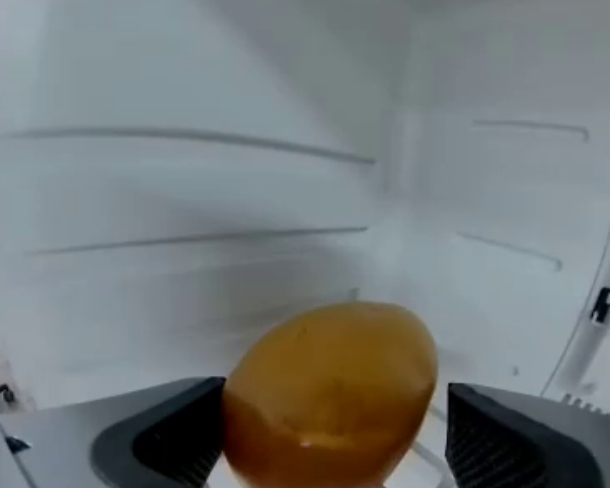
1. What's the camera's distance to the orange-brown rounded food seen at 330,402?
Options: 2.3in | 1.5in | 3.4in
2.3in
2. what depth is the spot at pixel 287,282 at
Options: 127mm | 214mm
127mm
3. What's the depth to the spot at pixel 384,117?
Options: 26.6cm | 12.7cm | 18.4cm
12.7cm
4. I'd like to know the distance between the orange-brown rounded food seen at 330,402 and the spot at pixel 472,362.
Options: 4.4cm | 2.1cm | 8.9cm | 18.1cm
8.9cm
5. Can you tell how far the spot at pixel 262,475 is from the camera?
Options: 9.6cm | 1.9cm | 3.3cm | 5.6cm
5.6cm
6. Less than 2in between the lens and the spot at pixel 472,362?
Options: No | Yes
No
